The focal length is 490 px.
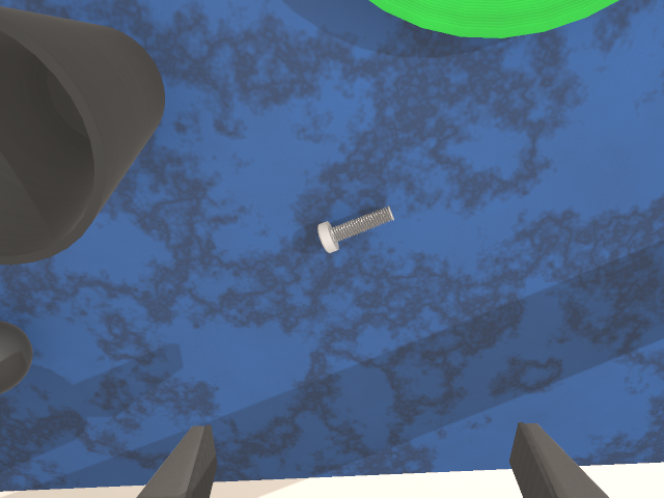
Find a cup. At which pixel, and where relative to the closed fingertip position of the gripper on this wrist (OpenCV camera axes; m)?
(56, 129), offset (-0.129, -0.107, 0.074)

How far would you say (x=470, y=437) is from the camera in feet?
1.033

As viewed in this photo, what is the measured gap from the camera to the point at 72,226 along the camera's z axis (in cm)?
15.2

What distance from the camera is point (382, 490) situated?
0.339 meters

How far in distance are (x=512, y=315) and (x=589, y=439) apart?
11.7 centimetres

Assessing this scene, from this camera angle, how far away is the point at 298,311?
0.271 metres

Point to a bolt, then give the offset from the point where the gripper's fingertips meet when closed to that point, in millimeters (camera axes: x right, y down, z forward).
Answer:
(351, 228), offset (0, -65, 97)

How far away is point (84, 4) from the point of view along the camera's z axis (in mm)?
201

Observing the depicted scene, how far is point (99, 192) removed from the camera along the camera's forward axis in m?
0.141

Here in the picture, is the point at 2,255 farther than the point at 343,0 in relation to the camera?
No

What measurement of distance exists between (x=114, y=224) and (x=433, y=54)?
17.3cm

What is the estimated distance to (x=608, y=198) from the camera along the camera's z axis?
24.0cm

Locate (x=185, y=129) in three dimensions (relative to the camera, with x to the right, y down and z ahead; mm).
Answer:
(-67, -55, 225)

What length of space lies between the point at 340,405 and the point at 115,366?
136 mm

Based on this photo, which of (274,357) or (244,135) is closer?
(244,135)

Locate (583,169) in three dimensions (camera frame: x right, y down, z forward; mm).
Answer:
(120, -38, 233)

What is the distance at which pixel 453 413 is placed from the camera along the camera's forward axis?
0.306m

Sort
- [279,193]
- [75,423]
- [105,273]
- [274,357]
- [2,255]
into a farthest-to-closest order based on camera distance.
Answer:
[75,423] > [274,357] > [105,273] > [279,193] > [2,255]

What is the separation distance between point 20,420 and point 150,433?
0.267ft
